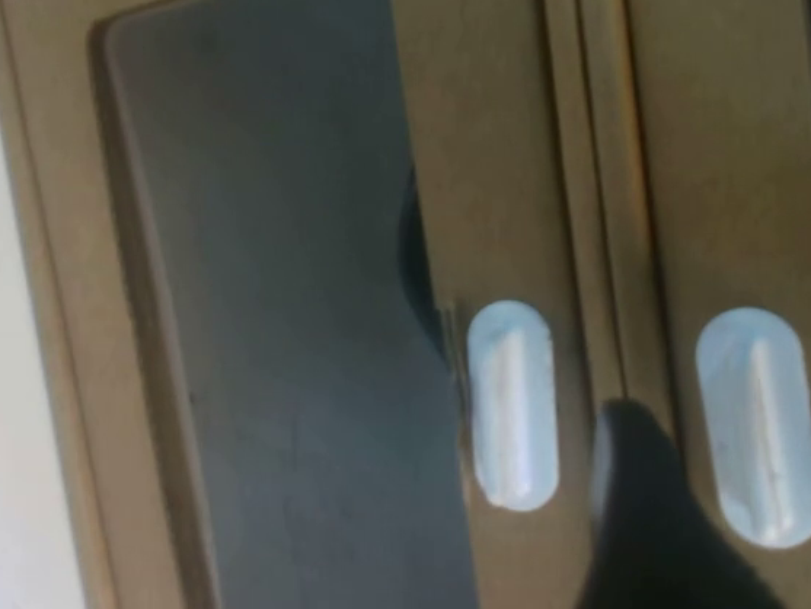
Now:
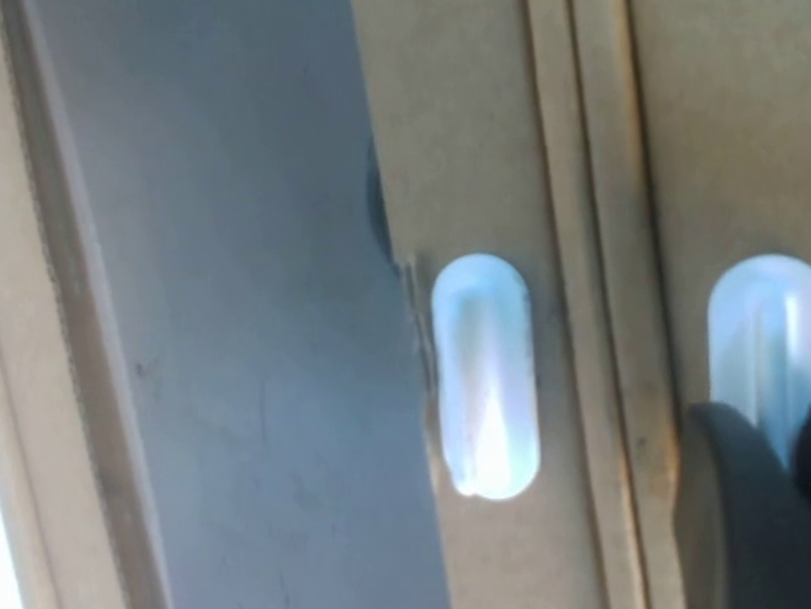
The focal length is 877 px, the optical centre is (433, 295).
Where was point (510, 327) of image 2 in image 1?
[535, 363]
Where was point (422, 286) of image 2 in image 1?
[460, 327]
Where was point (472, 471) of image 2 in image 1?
[501, 486]
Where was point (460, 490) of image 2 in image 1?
[489, 502]
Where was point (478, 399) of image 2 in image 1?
[506, 424]
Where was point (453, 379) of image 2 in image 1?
[485, 407]
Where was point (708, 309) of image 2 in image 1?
[696, 349]
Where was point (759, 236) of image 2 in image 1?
[744, 291]
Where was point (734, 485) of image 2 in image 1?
on the gripper
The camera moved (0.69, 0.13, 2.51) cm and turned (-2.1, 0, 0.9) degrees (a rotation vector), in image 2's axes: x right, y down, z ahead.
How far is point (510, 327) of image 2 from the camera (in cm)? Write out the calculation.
Match in image 1: (535, 363)
Lens distortion: small
Without the rotation = (535, 363) rotated by (2.1, 0, -0.9) degrees = (536, 329)
Disparity in x = 536 − 510 = 26 px
Pixels from centre = 536 − 433 = 103 px
Depth = (focal length × move right − pixels from centre × move ahead) ÷ disparity = (877 × 0.69 − 103 × 2.51) ÷ 26 = (605.13 − 258.53) ÷ 26 = 346.6 ÷ 26 = 13.3 cm
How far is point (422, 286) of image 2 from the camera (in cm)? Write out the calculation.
Match in image 1: (460, 327)
Lens distortion: small
Without the rotation = (460, 327) rotated by (2.1, 0, -0.9) degrees = (460, 294)
Disparity in x = 460 − 422 = 38 px
Pixels from centre = 460 − 433 = 27 px
Depth = (focal length × move right − pixels from centre × move ahead) ÷ disparity = (877 × 0.69 − 27 × 2.51) ÷ 38 = (605.13 − 67.77) ÷ 38 = 537.36 ÷ 38 = 14.1 cm
